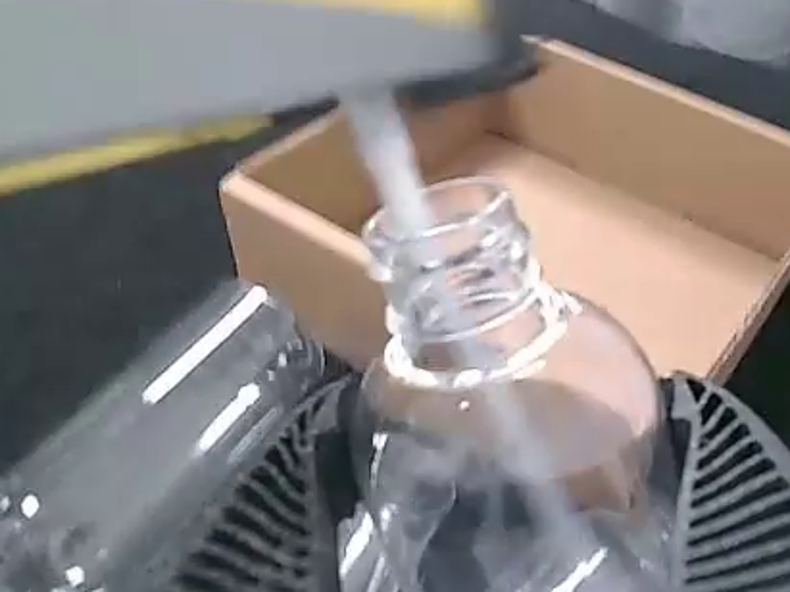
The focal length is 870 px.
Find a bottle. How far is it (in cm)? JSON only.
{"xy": [514, 464], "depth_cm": 10.9}
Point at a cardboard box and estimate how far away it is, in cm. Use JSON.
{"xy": [673, 208], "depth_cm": 35.2}
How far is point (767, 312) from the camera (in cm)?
30.0
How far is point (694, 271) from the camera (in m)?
0.328
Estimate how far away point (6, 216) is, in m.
0.323
